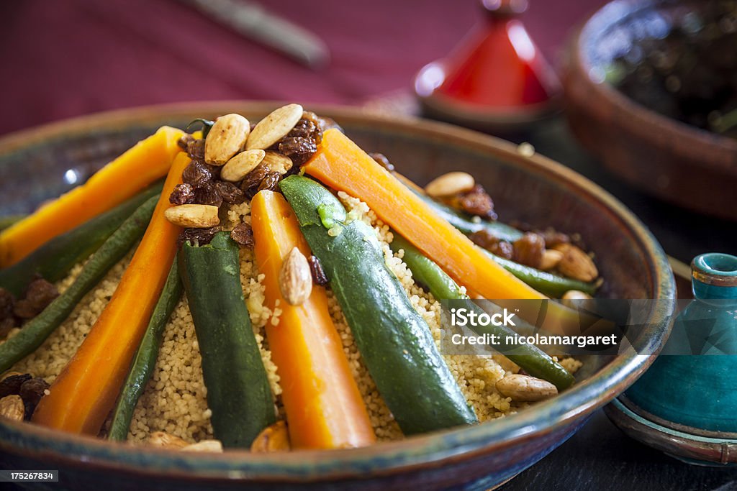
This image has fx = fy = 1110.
open gripper how much for the green bean @ (146, 356)? [meters] Just the number.
0.007
open gripper how much for the green zucchini @ (378, 314)? [meters] Just the number.
0.023
Guess the length of the whole almond @ (525, 388). [meters] Just the number.
0.023
